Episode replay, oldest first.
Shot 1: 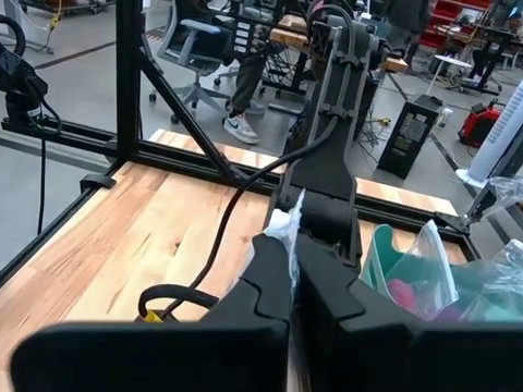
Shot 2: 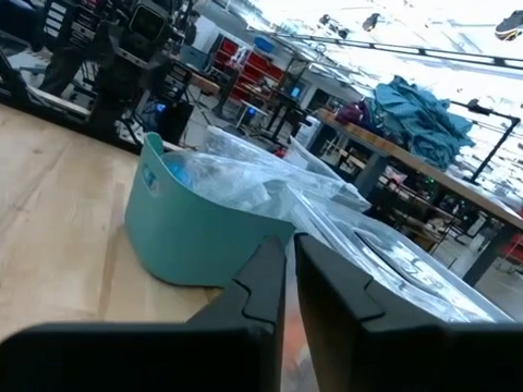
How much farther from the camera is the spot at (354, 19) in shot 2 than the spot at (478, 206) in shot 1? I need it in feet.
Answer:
11.0 feet
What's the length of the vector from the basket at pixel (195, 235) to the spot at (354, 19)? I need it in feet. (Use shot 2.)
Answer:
approx. 18.9 feet
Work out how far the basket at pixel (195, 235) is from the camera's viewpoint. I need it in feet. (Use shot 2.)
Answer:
approx. 1.2 feet
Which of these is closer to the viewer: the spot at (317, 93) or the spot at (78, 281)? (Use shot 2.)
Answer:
the spot at (78, 281)
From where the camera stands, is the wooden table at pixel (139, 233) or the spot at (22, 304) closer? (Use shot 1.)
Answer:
the spot at (22, 304)
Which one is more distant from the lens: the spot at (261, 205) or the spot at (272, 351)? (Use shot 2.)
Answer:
the spot at (261, 205)
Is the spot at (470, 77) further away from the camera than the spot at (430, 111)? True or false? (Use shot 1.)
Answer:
true
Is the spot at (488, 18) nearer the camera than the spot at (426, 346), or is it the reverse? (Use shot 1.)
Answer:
the spot at (426, 346)
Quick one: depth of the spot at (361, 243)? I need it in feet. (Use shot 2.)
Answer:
approx. 1.1 feet
